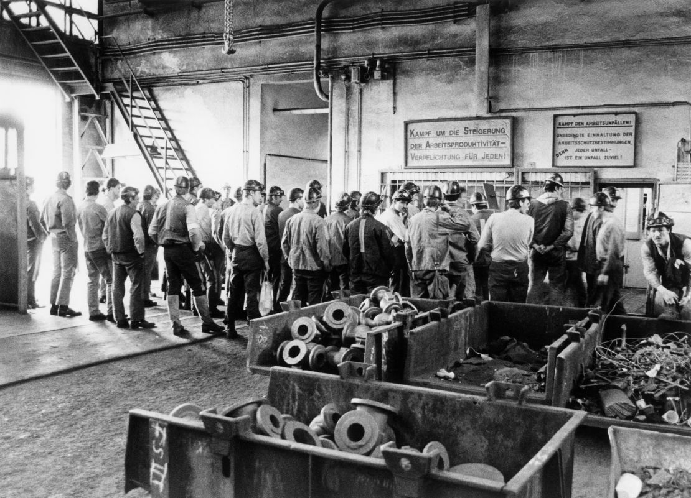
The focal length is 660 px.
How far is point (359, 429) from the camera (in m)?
3.160
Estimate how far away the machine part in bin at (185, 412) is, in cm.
312.9
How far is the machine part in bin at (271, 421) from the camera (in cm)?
304.3
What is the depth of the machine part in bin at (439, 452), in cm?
304.5
